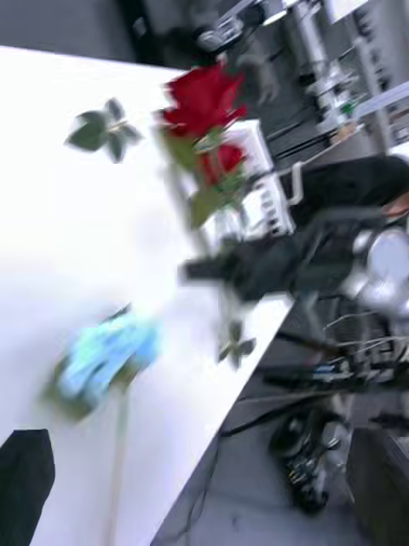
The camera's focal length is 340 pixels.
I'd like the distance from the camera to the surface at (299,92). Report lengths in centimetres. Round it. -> 371
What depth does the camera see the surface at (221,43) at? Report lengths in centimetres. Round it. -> 185
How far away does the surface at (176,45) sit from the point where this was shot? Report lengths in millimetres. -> 1971
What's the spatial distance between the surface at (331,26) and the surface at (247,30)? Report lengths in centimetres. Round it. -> 127
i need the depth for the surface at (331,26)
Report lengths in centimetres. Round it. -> 253
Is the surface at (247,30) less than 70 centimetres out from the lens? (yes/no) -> No
